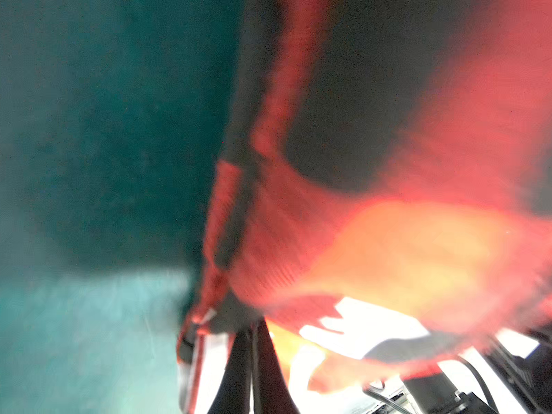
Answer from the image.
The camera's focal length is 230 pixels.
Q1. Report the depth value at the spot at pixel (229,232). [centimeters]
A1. Around 8.1 cm.

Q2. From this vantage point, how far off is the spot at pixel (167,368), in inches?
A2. Around 5.0 in.

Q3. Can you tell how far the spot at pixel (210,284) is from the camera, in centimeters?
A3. Around 9.3 cm.

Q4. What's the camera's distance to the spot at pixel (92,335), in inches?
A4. Around 3.4 in.

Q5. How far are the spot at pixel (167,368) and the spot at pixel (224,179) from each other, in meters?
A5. Around 0.117 m.

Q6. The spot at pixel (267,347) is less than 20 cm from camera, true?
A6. Yes.

